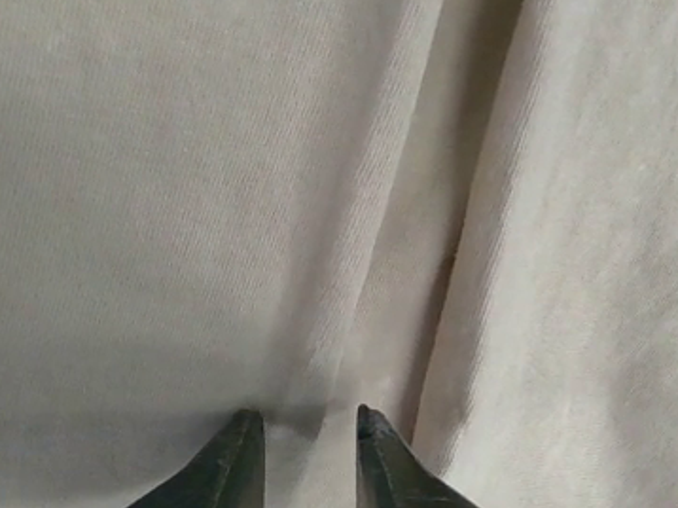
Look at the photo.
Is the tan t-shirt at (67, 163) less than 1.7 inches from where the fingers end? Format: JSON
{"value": false}
